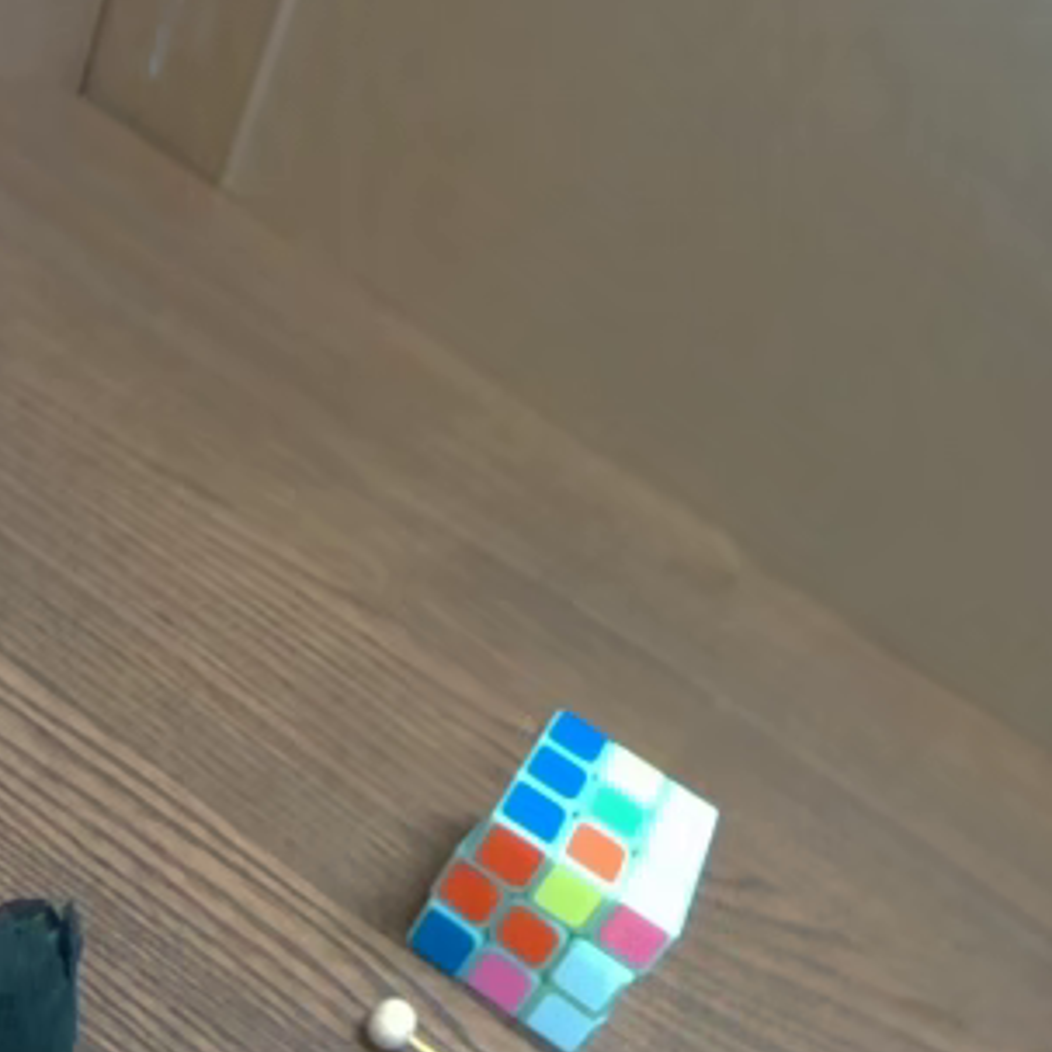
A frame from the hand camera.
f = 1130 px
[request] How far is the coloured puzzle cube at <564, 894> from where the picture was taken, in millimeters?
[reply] 284 mm
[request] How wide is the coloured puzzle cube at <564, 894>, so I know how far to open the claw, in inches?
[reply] 2.2 in
